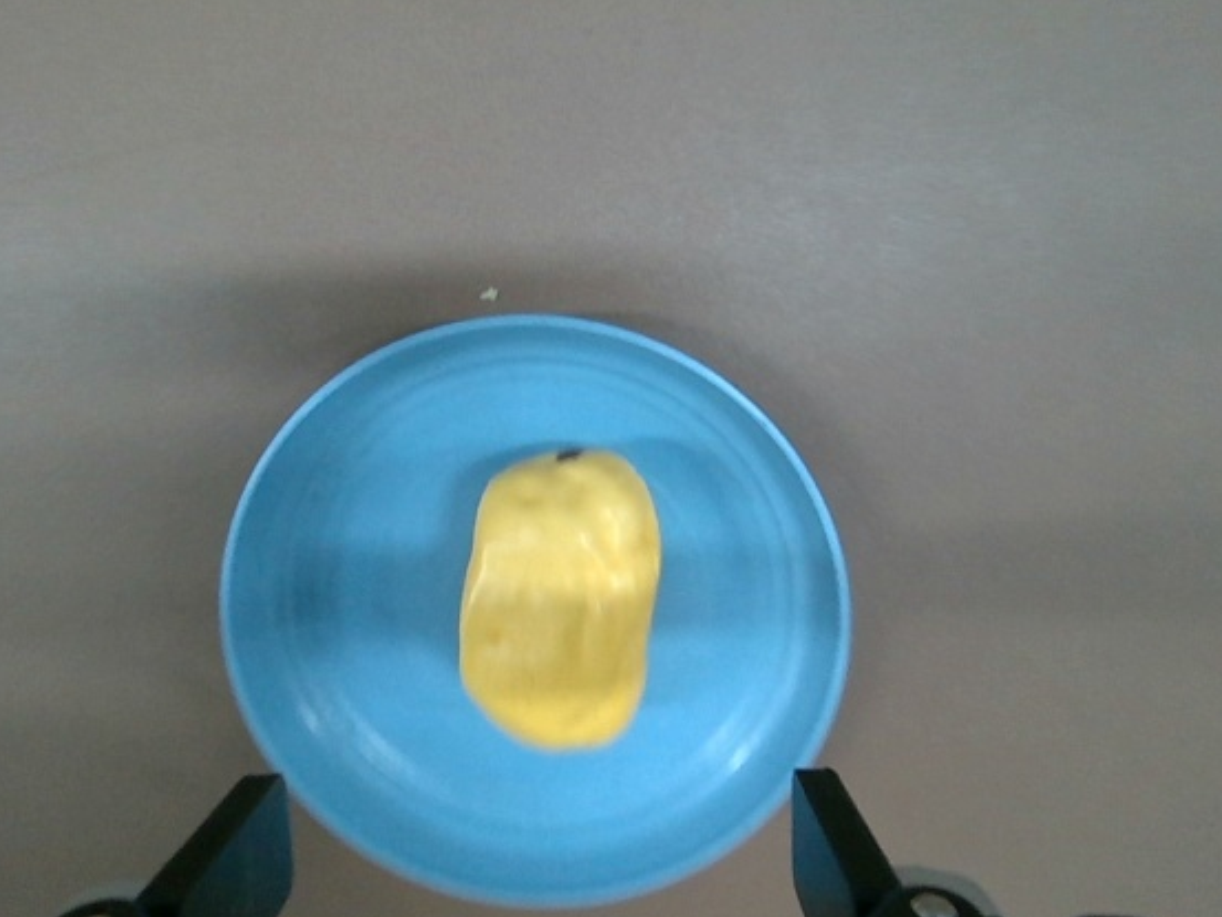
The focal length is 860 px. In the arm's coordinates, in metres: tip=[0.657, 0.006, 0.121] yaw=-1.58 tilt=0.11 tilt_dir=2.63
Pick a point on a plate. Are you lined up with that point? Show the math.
Plate: pixel (328, 672)
Where the gripper would land: (571, 633)
Error right in the picture: about -0.086 m
Error up in the picture: about -0.033 m
Picture right, in the arm's axes = (cos(yaw), sin(yaw)) = (cos(-1.58), sin(-1.58)) = (-0.009, -1.000)
Picture up, in the arm's axes = (-sin(yaw), cos(yaw)) = (1.000, -0.009)
Move = error right * picture right + error up * picture up = -0.086 * (-0.009, -1.000) + (-0.033) * (1.000, -0.009) = (-0.032, 0.086) m
Target = tip + move = (0.657, 0.006) + (-0.032, 0.086) = (0.625, 0.092) m
Distance to move = sqrt((-0.032)^2 + 0.086^2) = 0.092 m
Lined up (within 0.02 m)? 0.092 >= 0.02, so no
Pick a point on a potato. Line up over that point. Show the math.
Potato: pixel (560, 599)
Where the gripper would land: (571, 633)
Error right in the picture: about -0.003 m
Error up in the picture: about 0.010 m
Picture right, in the arm's axes = (cos(yaw), sin(yaw)) = (cos(-1.58), sin(-1.58)) = (-0.009, -1.000)
Picture up, in the arm's axes = (-sin(yaw), cos(yaw)) = (1.000, -0.009)
Move = error right * picture right + error up * picture up = -0.003 * (-0.009, -1.000) + 0.010 * (1.000, -0.009) = (0.010, 0.003) m
Target = tip + move = (0.657, 0.006) + (0.010, 0.003) = (0.667, 0.009) m
Distance to move = sqrt(0.010^2 + 0.003^2) = 0.010 m
Lined up before moving (within 0.02 m)? 0.010 < 0.02, so yes
